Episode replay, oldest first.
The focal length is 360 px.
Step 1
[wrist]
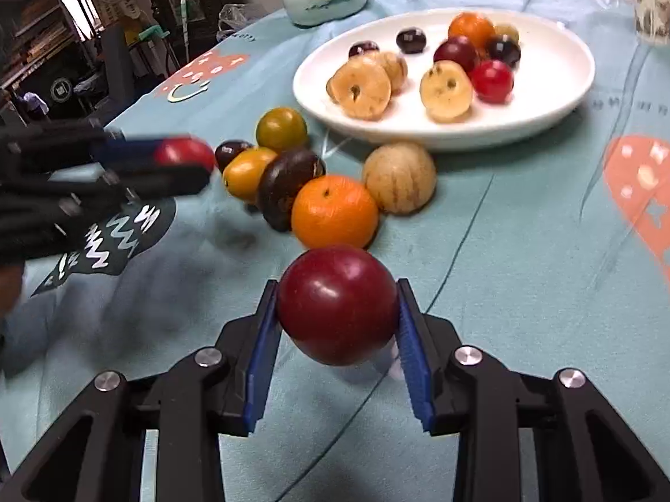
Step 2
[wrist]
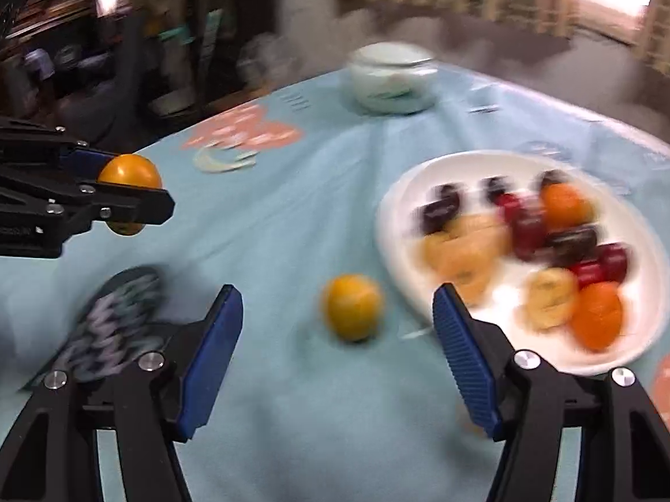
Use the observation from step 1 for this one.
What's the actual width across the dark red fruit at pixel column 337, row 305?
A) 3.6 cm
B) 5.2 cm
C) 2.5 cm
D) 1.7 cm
A)
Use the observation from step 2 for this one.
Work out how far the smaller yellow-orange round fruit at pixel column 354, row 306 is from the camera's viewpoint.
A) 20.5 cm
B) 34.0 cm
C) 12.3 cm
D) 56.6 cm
A)
